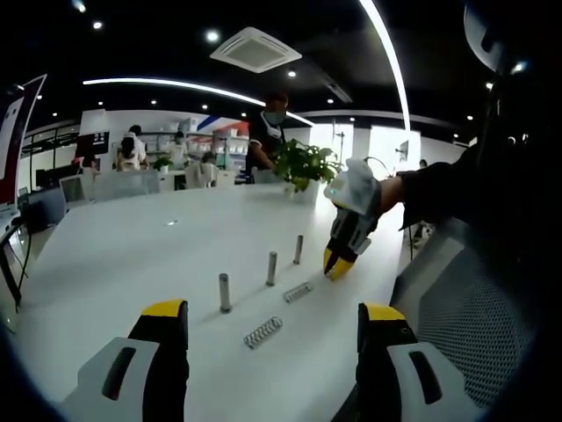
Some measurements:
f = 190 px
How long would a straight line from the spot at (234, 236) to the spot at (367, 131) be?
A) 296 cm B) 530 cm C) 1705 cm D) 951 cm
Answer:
B) 530 cm
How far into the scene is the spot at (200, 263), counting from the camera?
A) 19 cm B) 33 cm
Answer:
B) 33 cm
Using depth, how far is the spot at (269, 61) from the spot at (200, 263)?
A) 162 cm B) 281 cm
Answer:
B) 281 cm
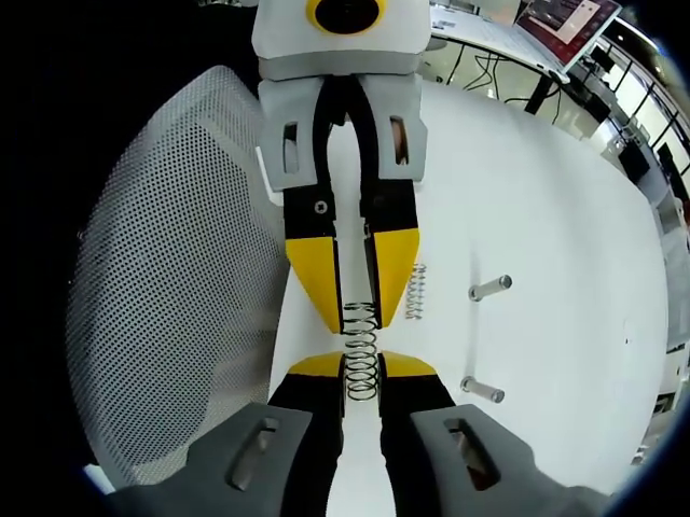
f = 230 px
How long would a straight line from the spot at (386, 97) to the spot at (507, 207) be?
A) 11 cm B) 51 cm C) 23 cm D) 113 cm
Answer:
C) 23 cm
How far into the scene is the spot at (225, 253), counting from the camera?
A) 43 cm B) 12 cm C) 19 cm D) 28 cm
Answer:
C) 19 cm
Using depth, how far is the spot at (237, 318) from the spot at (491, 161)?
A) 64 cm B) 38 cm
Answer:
B) 38 cm
